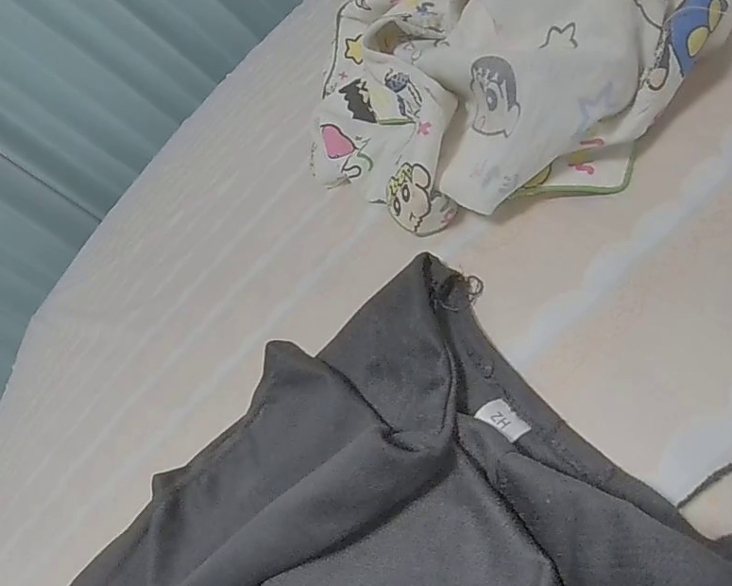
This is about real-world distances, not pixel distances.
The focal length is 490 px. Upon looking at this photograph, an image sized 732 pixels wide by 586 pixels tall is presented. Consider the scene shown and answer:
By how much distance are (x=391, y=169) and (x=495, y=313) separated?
11.7 cm

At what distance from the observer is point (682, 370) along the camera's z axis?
142 millimetres

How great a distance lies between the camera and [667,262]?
0.17 metres

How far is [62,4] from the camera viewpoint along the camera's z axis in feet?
4.06

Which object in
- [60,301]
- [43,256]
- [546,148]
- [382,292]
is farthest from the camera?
[43,256]

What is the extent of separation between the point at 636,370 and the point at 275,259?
0.28 meters

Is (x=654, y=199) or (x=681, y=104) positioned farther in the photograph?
(x=681, y=104)

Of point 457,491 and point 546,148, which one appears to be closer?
point 457,491

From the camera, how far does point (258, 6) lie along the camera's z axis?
4.742ft

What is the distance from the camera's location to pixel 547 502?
130 millimetres

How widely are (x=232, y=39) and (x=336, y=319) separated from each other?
1.50m

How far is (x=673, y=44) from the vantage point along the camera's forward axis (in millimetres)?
184

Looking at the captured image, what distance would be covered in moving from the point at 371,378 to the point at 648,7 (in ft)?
0.68

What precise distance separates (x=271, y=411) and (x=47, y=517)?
36.2cm

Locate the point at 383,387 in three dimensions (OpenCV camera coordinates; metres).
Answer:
(0.008, 0.041, 0.211)

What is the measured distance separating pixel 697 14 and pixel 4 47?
1717mm

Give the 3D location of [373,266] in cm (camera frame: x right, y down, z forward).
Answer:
(0.4, -1.5, 28.3)

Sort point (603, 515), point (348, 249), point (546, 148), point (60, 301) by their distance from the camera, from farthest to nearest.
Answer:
point (60, 301)
point (348, 249)
point (546, 148)
point (603, 515)

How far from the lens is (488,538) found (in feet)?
0.44

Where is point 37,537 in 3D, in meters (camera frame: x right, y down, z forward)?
(-0.342, 0.236, 0.398)

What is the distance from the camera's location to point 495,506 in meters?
0.14

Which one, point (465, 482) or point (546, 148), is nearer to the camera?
point (465, 482)

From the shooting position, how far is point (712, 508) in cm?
11.1
